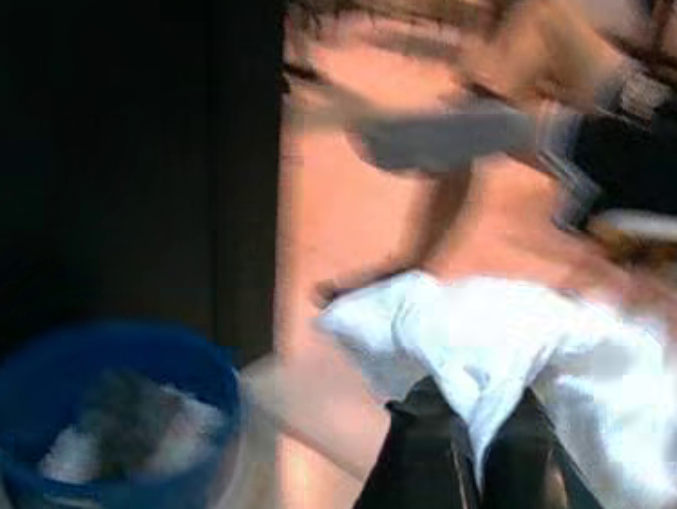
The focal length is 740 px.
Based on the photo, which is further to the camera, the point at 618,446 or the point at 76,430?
the point at 76,430

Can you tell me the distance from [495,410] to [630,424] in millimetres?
34

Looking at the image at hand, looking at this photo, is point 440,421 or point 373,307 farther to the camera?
point 373,307

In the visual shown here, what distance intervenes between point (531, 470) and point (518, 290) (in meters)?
0.04

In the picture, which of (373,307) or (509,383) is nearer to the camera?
(509,383)

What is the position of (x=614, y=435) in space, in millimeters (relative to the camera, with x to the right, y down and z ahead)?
(41, 27, 106)

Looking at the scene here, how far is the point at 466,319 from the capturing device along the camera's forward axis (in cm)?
10.3

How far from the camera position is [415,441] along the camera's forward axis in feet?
0.25

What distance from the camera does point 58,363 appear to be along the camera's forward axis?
0.95m

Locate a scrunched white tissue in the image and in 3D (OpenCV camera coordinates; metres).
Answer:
(509, 357), at (0.022, 0.013, 0.094)

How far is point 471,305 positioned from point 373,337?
0.056ft

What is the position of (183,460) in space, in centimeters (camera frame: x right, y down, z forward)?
(-19.1, 25.6, 90.9)

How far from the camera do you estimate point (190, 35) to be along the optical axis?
0.96m

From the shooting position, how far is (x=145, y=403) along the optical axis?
0.95 metres

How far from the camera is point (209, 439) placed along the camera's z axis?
0.94 metres

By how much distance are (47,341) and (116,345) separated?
0.293 ft

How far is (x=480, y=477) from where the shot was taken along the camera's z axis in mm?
75

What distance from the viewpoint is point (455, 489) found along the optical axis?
0.07 m
